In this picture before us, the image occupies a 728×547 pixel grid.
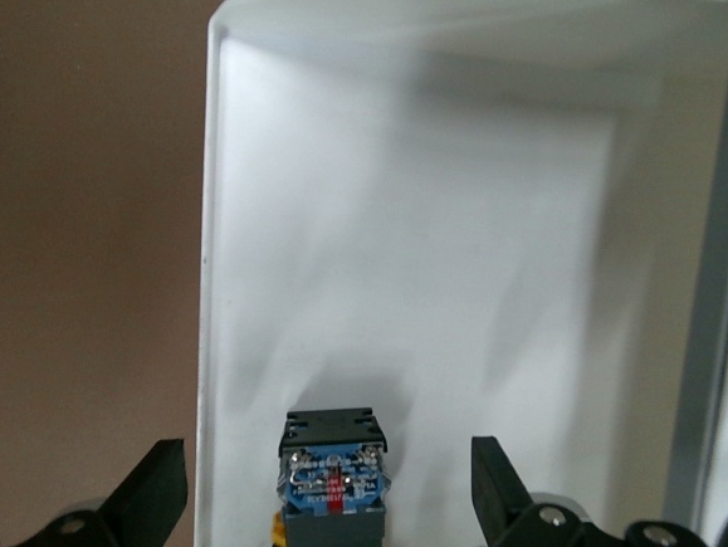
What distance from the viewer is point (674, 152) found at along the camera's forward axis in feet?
0.603

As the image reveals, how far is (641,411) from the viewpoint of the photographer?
19.6 cm

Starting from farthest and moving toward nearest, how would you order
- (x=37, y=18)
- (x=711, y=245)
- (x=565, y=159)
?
(x=37, y=18) > (x=565, y=159) > (x=711, y=245)

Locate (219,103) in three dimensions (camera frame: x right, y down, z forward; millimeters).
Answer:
(-49, -58, 164)

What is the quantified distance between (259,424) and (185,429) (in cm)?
23.9

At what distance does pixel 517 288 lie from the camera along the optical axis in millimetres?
188

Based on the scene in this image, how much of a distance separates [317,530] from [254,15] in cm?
16.2

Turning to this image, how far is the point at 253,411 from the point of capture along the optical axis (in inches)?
7.17

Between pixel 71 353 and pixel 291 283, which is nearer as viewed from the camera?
pixel 291 283

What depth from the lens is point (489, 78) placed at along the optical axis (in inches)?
6.86

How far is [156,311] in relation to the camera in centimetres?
37.4

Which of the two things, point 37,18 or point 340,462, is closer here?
point 340,462

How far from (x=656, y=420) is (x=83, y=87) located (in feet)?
1.319

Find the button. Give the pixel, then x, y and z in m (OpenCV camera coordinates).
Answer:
[333,480], at (-0.010, 0.067, 0.157)

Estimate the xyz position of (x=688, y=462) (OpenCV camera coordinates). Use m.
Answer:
(0.087, 0.050, 0.130)

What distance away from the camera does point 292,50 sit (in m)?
0.164

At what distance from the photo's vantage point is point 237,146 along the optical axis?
167 millimetres

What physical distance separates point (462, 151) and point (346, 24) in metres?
0.059
